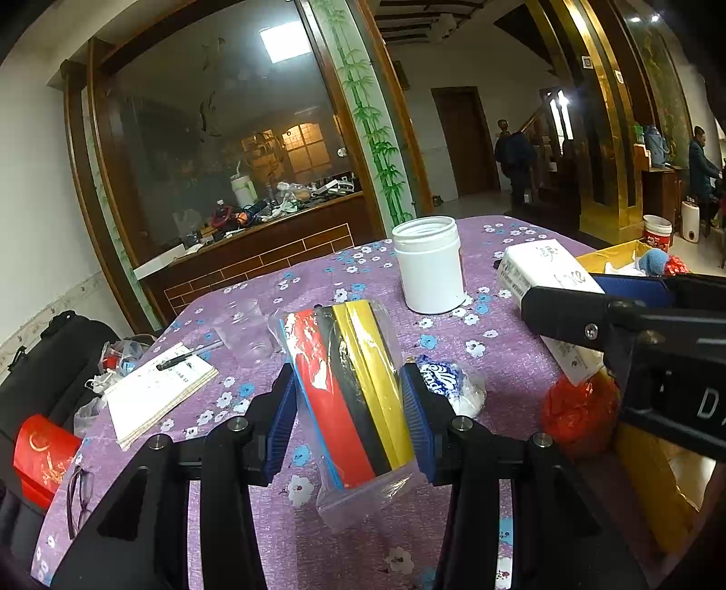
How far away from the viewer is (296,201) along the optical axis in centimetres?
118.1

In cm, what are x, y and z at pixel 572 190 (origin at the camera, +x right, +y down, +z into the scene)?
(229.3, -109.4, 201.9)

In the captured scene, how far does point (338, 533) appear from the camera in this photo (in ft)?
0.447

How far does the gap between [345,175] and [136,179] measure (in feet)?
3.885

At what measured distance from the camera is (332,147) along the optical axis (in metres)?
1.162

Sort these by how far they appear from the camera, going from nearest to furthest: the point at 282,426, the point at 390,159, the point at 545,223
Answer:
the point at 282,426 < the point at 390,159 < the point at 545,223

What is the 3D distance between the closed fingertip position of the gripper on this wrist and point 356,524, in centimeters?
11.6

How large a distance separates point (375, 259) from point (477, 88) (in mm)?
5178

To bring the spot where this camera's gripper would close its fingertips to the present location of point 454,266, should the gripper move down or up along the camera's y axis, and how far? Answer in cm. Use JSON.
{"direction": "up", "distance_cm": 7.2}

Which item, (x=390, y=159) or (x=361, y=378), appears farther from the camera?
(x=390, y=159)

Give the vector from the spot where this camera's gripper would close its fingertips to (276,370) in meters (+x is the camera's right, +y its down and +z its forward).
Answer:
(-0.088, 0.055, 0.196)

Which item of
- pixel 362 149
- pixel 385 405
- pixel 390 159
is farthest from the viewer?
pixel 390 159

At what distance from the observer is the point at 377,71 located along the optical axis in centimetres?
102.0

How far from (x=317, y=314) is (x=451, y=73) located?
5.426 m

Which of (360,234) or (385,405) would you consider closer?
(385,405)

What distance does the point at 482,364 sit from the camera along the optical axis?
0.788 ft

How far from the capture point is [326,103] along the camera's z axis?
3.498 ft

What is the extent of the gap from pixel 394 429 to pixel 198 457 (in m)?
0.078

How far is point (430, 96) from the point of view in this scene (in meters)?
3.683

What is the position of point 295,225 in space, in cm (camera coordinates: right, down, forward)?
(-22.5, -30.2, 114.4)

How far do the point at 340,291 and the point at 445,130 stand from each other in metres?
4.799

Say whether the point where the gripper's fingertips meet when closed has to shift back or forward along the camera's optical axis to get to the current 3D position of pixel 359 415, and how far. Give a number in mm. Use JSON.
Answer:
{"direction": "back", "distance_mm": 23}

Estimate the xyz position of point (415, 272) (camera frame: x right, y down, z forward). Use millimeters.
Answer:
(81, -29, 330)

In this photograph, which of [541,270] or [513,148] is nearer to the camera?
[541,270]

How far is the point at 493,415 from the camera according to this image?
187mm

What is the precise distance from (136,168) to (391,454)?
1762 mm

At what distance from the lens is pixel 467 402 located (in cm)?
19.2
